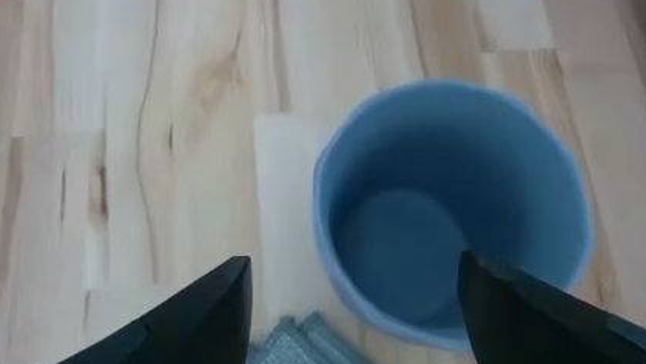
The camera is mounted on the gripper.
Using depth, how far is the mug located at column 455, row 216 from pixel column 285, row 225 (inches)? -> 3.3
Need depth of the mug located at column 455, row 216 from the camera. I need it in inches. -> 9.8
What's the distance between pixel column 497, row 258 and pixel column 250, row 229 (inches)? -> 4.7
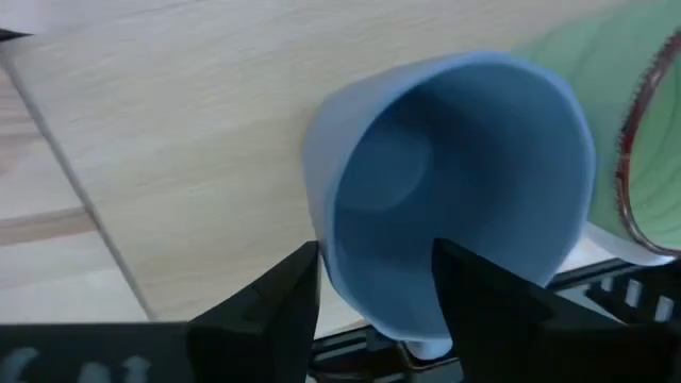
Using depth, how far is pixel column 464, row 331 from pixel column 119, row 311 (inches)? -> 9.3
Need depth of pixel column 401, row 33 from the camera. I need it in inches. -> 8.5
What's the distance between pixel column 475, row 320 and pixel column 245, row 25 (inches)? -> 7.5
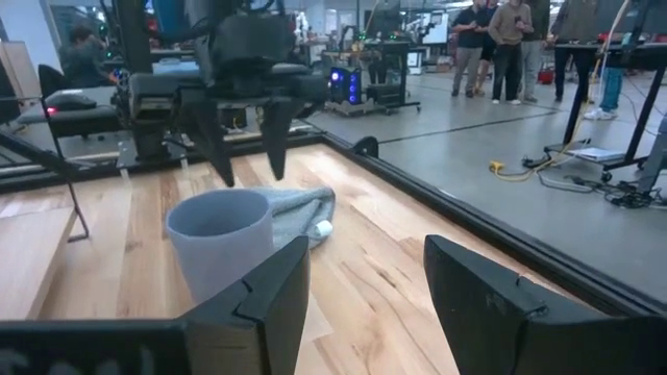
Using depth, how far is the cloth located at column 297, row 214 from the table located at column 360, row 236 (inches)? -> 3.7
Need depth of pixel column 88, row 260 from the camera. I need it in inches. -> 15.6
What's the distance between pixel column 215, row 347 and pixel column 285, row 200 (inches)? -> 17.3
